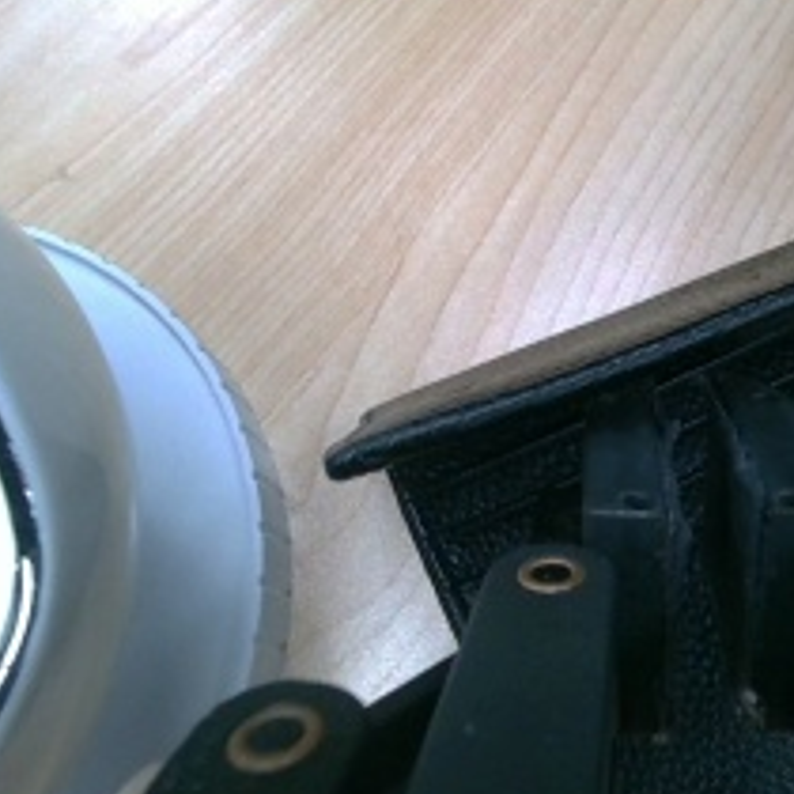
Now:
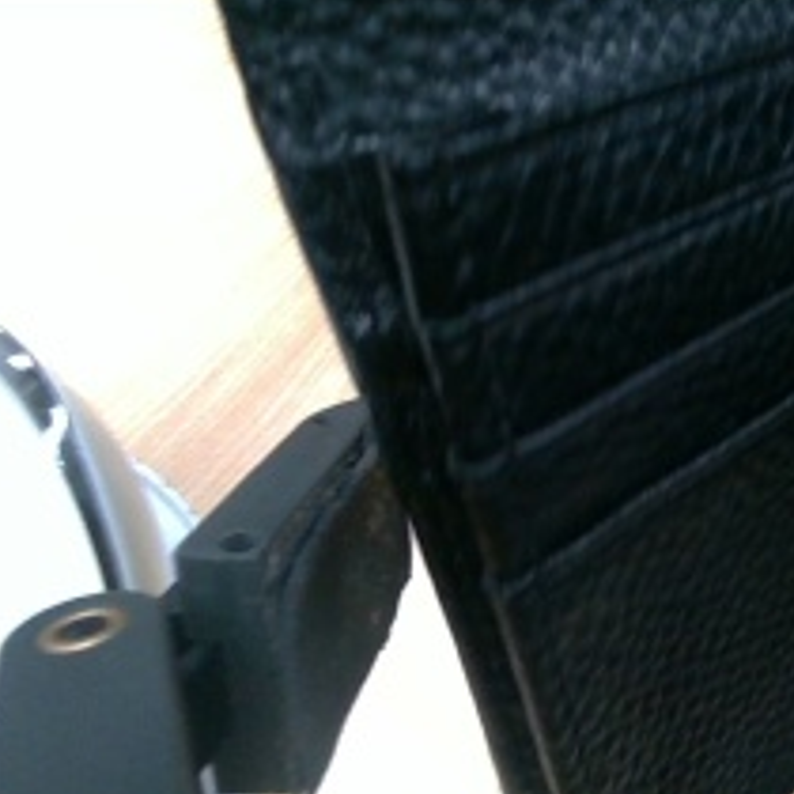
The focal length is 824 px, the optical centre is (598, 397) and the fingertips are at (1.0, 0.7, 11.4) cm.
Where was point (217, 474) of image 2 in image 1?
[234, 301]
